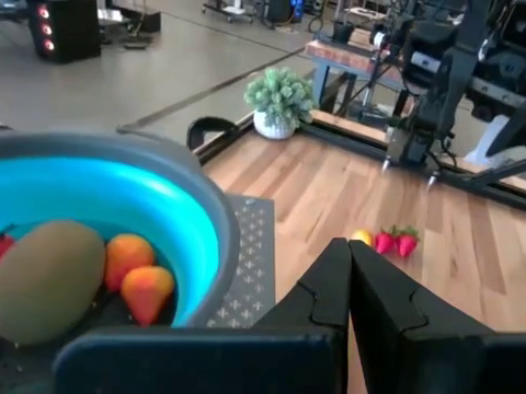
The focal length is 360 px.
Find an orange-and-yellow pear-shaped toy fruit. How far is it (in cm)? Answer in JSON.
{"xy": [148, 284], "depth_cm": 21.7}
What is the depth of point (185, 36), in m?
4.465
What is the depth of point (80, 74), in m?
2.921
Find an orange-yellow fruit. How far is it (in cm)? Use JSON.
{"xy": [130, 252], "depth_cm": 23.2}
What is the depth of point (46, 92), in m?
2.544
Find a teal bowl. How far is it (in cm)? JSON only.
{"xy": [123, 184], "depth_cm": 24.7}
